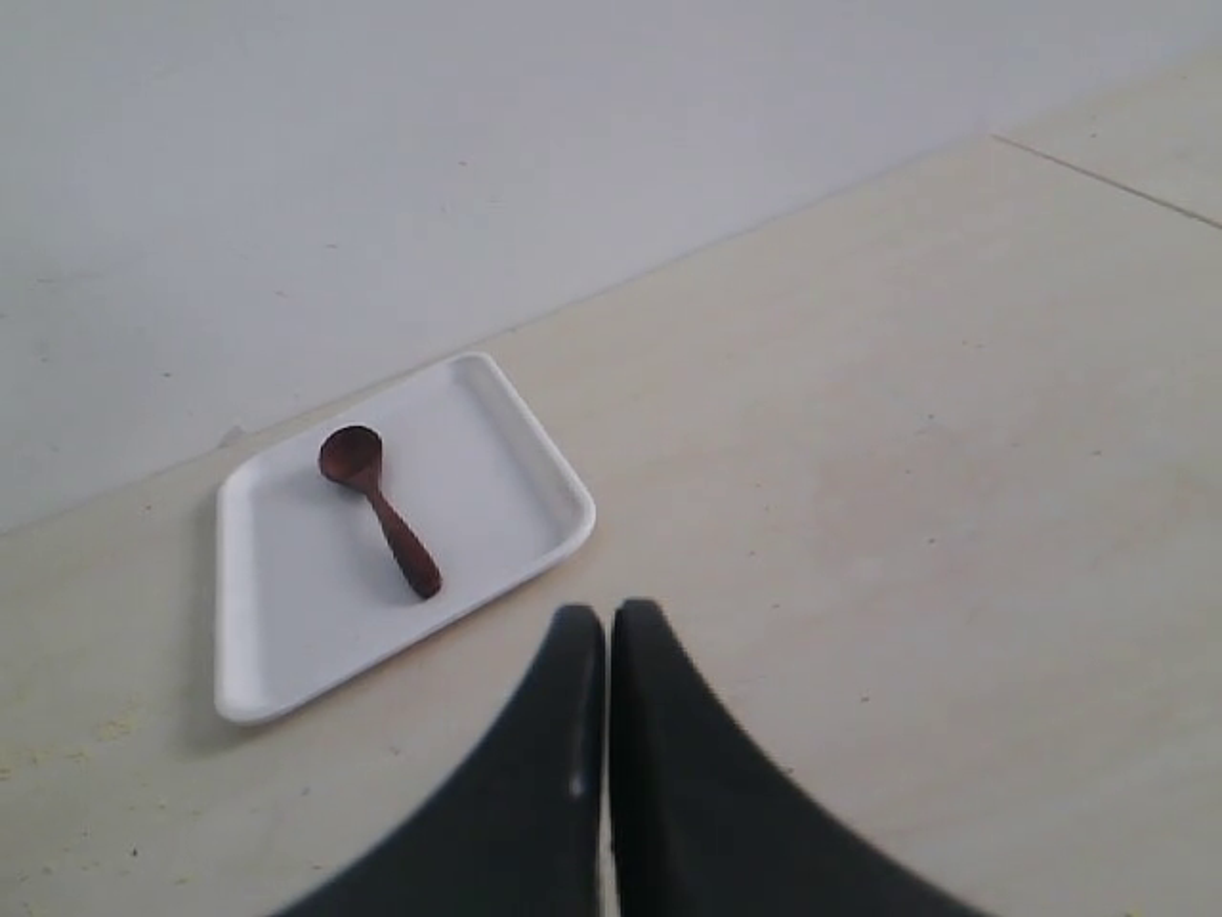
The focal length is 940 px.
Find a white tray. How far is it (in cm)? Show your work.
Location: (316, 602)
Opposite edges: (217, 613), (545, 436)
Size in the image = √((545 - 217)² + (613 - 436)²) = 373 px
Physical size ≈ 19.6 cm
Distance = focal length × physical size / size in the image = 940 × 19.6 / 373 = 49.4 cm
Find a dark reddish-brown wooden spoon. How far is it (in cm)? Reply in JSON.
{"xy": [350, 457], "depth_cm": 59.1}
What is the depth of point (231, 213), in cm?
61.3
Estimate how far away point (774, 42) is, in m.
0.627
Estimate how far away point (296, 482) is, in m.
0.606
